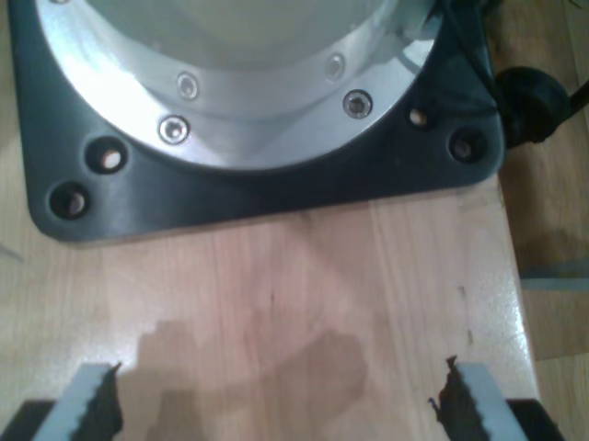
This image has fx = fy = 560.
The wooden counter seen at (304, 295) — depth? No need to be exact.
0.18 m.

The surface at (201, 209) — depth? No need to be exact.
0.17 m.

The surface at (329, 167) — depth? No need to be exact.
0.16 m.

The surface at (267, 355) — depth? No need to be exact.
0.17 m.

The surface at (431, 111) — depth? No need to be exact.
0.17 m.

